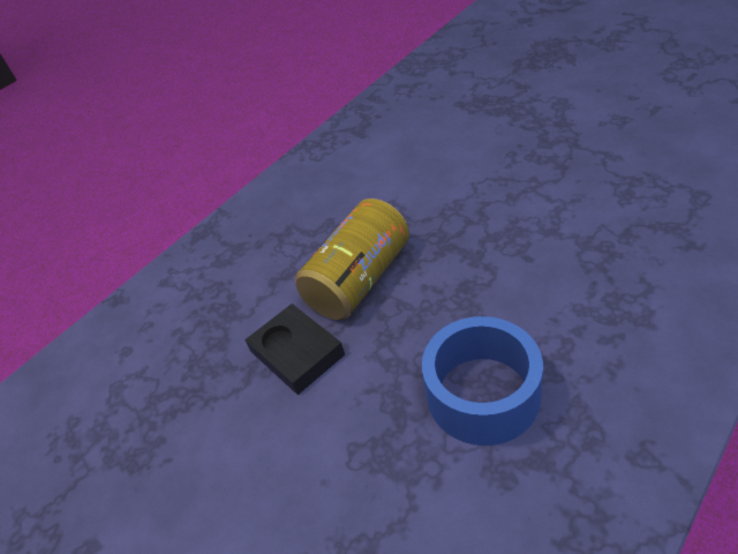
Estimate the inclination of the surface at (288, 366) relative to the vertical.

90°

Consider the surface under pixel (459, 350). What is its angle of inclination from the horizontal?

90°

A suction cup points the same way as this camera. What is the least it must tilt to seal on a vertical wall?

45°

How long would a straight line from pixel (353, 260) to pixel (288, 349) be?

10.4cm

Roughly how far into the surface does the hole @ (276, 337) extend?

0.8cm

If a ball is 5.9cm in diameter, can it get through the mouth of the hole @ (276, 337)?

no

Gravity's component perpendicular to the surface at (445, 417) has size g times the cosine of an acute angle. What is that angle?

90°

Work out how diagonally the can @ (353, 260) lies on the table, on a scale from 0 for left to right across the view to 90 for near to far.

57°

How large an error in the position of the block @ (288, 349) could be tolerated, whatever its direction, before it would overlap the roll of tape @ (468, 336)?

8.8cm

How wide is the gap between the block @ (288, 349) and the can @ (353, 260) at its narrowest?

1.1cm

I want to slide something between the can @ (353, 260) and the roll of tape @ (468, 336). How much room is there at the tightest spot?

9.6cm

